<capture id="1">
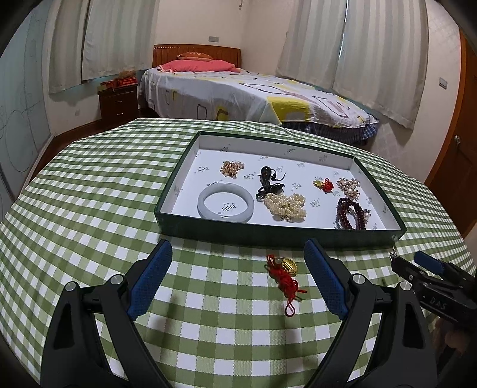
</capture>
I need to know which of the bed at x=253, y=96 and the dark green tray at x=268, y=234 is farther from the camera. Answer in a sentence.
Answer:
Checking the bed at x=253, y=96 against the dark green tray at x=268, y=234, the farther from the camera turns out to be the bed.
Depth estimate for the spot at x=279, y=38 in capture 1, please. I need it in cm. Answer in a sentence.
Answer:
From the lens, the spot at x=279, y=38 in capture 1 is about 170.8 centimetres away.
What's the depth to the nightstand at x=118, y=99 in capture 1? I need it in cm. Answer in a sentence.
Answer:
Seen from the camera, the nightstand at x=118, y=99 in capture 1 lies at a depth of 147.7 centimetres.
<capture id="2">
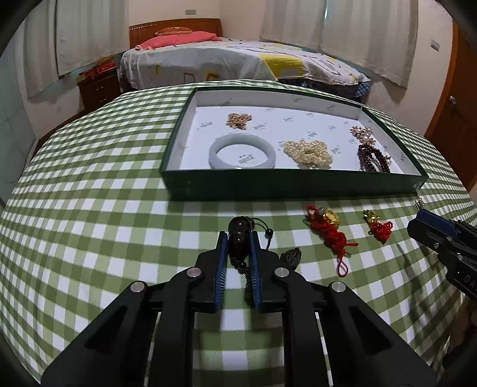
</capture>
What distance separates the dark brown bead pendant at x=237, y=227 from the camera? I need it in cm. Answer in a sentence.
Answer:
From the lens, the dark brown bead pendant at x=237, y=227 is about 12.6 centimetres away.
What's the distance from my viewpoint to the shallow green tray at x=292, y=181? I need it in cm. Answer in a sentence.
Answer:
The z-distance from the camera to the shallow green tray at x=292, y=181 is 14.2 centimetres.
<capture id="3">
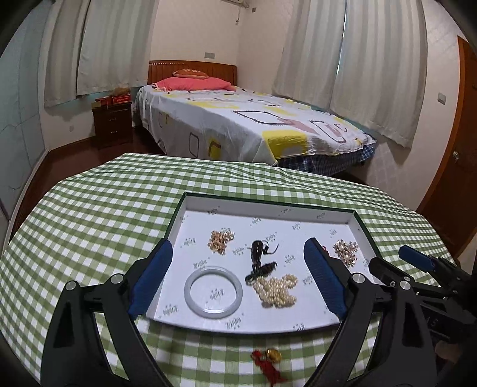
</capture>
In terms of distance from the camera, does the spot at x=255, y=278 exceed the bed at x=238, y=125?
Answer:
No
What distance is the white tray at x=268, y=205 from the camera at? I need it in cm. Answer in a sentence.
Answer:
The white tray at x=268, y=205 has a depth from the camera of 31.2 centimetres.
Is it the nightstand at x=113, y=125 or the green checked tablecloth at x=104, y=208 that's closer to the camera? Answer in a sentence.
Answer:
Of the two, the nightstand at x=113, y=125 and the green checked tablecloth at x=104, y=208, the one nearest the camera is the green checked tablecloth.
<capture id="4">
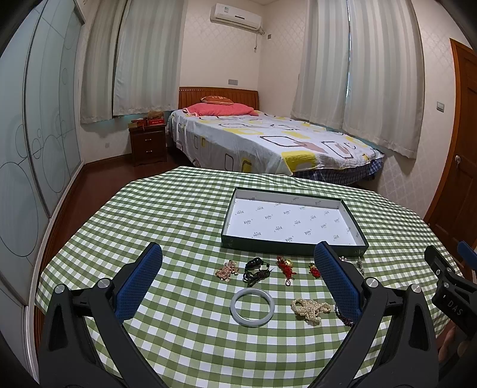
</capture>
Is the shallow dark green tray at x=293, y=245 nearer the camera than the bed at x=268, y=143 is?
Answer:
Yes
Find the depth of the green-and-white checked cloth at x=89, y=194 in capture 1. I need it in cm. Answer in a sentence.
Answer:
The distance from the camera to the green-and-white checked cloth at x=89, y=194 in capture 1 is 21.2 centimetres.
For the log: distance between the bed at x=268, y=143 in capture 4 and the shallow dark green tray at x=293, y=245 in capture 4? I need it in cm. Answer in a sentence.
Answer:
Measured in 3D, the distance from the bed at x=268, y=143 in capture 4 to the shallow dark green tray at x=293, y=245 in capture 4 is 65.2 centimetres.
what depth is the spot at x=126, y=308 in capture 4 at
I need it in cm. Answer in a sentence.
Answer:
The z-distance from the camera to the spot at x=126, y=308 in capture 4 is 6.1 centimetres.
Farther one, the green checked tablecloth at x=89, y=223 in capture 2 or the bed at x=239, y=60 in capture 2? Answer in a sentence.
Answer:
Of the green checked tablecloth at x=89, y=223 in capture 2 and the bed at x=239, y=60 in capture 2, the one sitting further away is the bed.
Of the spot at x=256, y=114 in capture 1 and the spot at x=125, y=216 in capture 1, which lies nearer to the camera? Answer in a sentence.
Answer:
Between the spot at x=256, y=114 in capture 1 and the spot at x=125, y=216 in capture 1, the one that comes first in depth is the spot at x=125, y=216 in capture 1.
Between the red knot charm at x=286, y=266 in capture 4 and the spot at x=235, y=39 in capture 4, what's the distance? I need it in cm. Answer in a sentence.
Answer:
A straight line from the red knot charm at x=286, y=266 in capture 4 to the spot at x=235, y=39 in capture 4 would be 320.5 centimetres long.
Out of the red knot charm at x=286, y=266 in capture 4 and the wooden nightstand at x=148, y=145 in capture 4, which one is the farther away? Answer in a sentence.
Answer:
In terms of distance to the camera, between the red knot charm at x=286, y=266 in capture 4 and the wooden nightstand at x=148, y=145 in capture 4 the larger belongs to the wooden nightstand.
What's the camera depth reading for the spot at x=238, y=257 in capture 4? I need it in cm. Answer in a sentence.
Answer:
The estimated depth of the spot at x=238, y=257 in capture 4 from the camera is 34.7 centimetres.
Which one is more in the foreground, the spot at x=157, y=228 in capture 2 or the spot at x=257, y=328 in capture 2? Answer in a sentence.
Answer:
Between the spot at x=157, y=228 in capture 2 and the spot at x=257, y=328 in capture 2, the one closer to the camera is the spot at x=257, y=328 in capture 2.
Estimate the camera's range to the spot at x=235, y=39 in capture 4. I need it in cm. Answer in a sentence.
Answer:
Relative to the camera, the spot at x=235, y=39 in capture 4 sits at a depth of 219.0 centimetres.
